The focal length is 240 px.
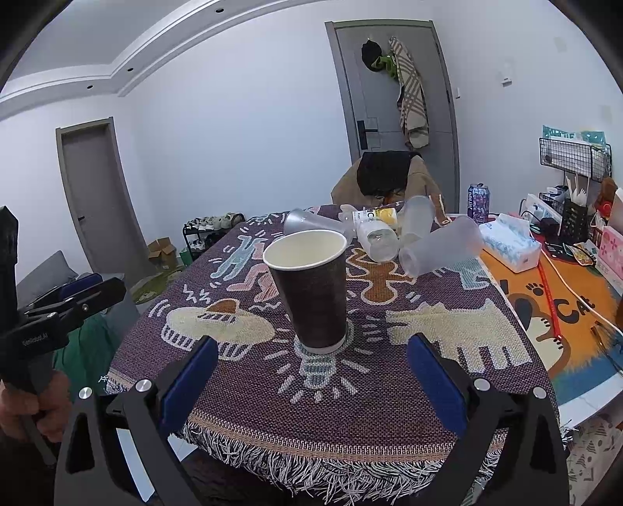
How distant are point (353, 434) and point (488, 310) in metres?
0.254

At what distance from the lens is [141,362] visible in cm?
29.8

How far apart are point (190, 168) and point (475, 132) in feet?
8.000

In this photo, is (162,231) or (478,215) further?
(162,231)

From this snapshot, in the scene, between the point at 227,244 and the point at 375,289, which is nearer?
the point at 375,289

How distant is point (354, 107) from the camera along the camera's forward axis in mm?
1525

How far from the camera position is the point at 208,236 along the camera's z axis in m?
2.139

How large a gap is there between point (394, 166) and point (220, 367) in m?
1.091

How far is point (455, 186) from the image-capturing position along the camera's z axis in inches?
65.16

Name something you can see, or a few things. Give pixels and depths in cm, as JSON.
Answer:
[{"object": "purple drink can", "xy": [478, 201], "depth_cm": 50.3}, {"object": "white tissue pack", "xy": [510, 245], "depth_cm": 34.3}]

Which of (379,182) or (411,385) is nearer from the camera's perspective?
(411,385)

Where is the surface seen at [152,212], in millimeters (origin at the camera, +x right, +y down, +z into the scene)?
(-1873, -636, 2318)

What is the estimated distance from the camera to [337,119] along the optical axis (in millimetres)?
1608

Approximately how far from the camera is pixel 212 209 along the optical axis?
7.170 feet

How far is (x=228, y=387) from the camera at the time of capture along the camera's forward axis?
256 millimetres

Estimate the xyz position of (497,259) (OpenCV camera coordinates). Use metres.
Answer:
(0.389, -0.015, 0.391)

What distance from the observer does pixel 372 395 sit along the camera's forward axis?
22.1cm

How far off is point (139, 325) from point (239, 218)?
181.8 centimetres
